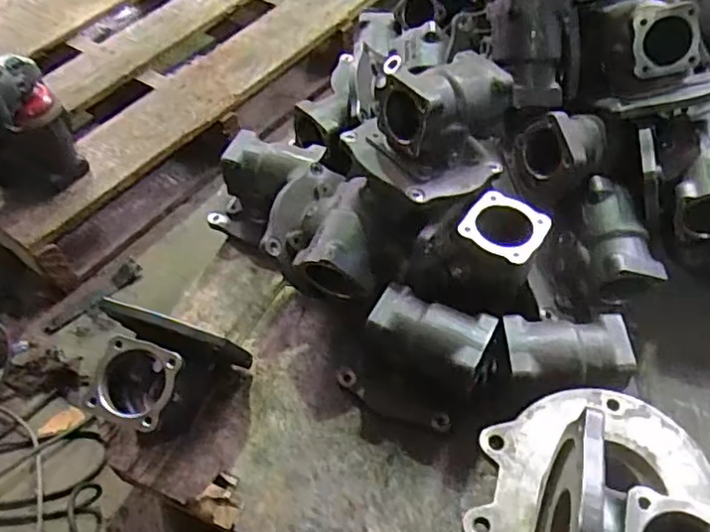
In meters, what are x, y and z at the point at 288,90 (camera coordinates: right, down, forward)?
(-0.136, -0.359, 1.319)

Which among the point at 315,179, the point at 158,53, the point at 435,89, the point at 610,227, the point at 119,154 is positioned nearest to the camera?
the point at 435,89

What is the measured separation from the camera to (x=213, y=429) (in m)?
0.713

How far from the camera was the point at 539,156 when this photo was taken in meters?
0.743

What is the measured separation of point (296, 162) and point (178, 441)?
1.179 ft

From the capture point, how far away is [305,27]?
4.168 ft

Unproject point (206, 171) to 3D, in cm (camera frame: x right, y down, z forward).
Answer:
(-27.8, -17.7, 120.4)

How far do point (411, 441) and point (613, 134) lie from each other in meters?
0.416

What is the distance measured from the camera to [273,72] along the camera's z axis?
1214mm

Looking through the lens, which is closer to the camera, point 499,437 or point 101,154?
point 499,437

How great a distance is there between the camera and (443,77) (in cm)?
66.9

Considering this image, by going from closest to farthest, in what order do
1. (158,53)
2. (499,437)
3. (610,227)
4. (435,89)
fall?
(499,437)
(435,89)
(610,227)
(158,53)

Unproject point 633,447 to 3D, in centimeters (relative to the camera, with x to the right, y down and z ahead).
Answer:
(23.0, 15.0, 53.4)

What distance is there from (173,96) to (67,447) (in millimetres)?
626

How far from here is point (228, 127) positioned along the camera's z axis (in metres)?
1.127

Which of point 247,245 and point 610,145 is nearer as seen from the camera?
point 610,145

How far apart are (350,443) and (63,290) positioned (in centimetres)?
56.9

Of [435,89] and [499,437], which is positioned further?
[435,89]

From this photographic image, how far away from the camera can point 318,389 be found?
74.1 centimetres

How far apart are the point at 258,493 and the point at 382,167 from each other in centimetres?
37.0

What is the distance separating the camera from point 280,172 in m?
0.833

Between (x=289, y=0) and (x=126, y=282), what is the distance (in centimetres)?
70.9

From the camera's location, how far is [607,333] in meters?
0.658
